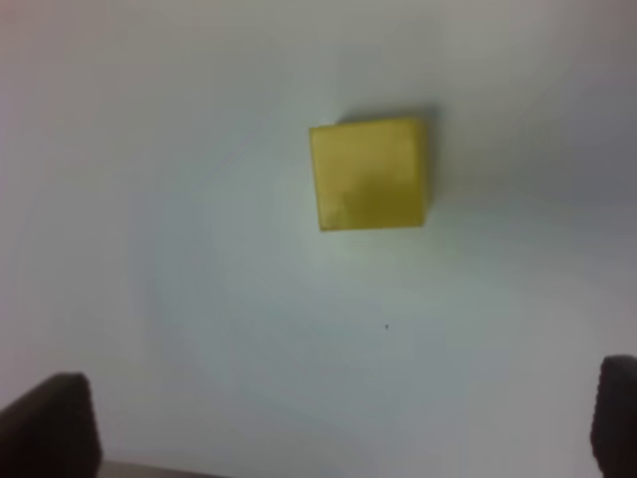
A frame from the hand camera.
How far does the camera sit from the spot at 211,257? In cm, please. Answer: 30.6 cm.
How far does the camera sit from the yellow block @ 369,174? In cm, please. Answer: 23.8 cm.
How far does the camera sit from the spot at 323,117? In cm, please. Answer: 28.5 cm.
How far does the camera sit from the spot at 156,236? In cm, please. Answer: 31.0 cm.
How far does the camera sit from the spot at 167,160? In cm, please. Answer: 30.5 cm.
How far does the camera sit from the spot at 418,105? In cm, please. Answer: 27.5 cm.
